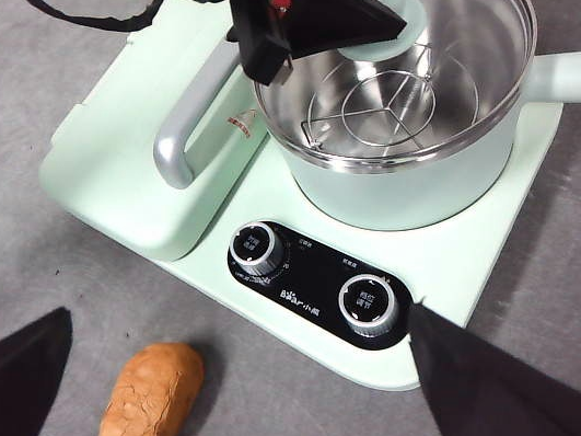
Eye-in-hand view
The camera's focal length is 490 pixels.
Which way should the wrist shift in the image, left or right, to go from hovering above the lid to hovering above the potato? Left
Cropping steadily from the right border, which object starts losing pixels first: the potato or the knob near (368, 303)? The knob
